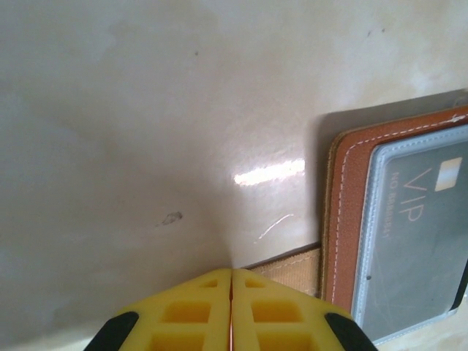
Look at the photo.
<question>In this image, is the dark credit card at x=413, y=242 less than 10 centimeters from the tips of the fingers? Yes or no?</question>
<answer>Yes</answer>
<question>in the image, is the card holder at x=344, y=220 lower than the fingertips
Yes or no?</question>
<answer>No</answer>
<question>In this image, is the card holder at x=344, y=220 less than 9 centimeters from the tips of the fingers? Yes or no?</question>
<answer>Yes</answer>
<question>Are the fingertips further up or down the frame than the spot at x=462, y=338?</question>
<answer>Up</answer>
